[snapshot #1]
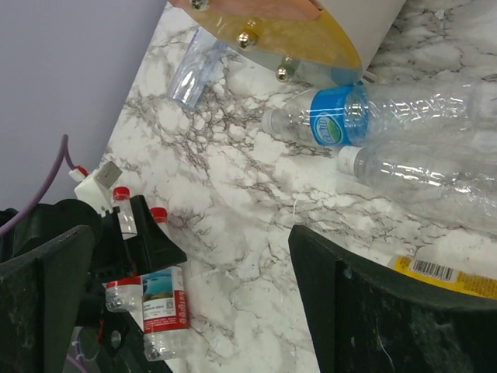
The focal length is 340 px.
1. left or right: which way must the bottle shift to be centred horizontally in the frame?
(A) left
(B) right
B
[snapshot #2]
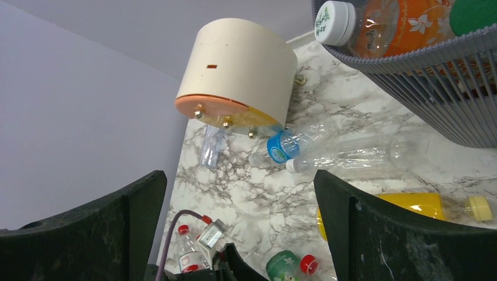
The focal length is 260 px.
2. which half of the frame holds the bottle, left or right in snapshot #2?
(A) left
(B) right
B
